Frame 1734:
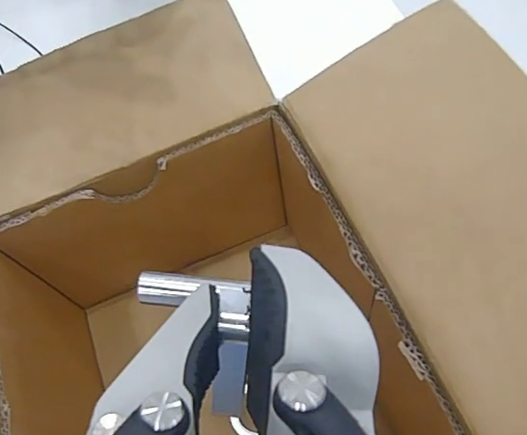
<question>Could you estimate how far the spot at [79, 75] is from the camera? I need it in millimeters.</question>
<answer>It's about 354 mm away.</answer>
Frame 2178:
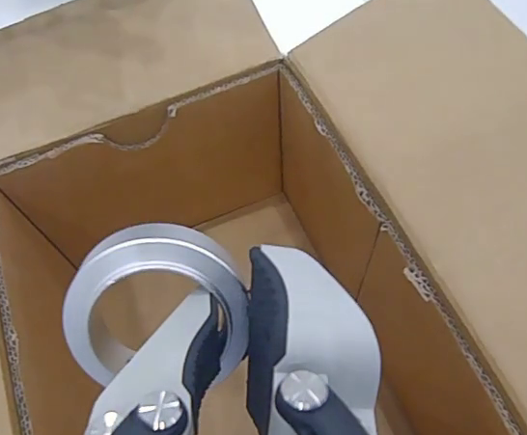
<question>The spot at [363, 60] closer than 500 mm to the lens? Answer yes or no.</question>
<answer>yes</answer>
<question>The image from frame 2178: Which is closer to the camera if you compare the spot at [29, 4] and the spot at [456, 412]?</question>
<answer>The spot at [456, 412].</answer>
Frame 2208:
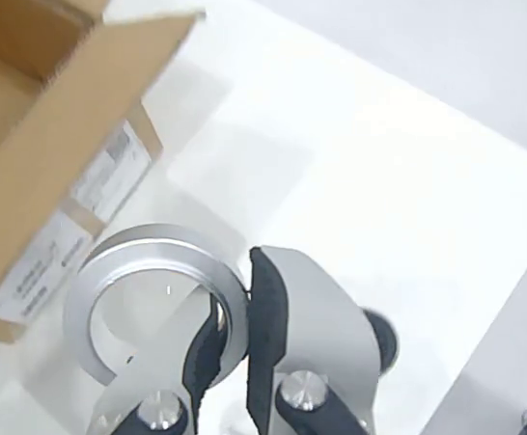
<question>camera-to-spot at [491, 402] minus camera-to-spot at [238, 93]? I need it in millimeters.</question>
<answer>By about 428 mm.</answer>
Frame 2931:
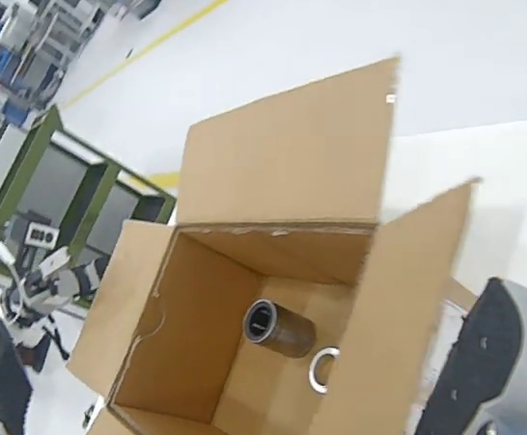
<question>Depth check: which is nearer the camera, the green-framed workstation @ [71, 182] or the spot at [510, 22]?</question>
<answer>The spot at [510, 22], by the look of it.</answer>
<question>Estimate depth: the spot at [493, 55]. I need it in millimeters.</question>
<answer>About 1353 mm from the camera.</answer>
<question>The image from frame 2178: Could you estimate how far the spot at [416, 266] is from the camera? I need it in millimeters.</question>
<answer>Estimated at 249 mm.</answer>
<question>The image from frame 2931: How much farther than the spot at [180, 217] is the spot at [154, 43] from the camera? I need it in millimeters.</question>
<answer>The spot at [154, 43] is 3215 mm farther back.</answer>
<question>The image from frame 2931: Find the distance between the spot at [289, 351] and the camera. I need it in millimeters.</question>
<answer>Looks like 514 mm.</answer>
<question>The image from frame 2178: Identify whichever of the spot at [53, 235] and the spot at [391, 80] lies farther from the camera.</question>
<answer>The spot at [53, 235] is more distant.</answer>
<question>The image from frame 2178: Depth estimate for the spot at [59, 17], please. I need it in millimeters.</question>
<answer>Approximately 370 mm.</answer>
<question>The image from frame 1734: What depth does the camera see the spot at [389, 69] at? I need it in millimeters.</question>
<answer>307 mm or so.</answer>
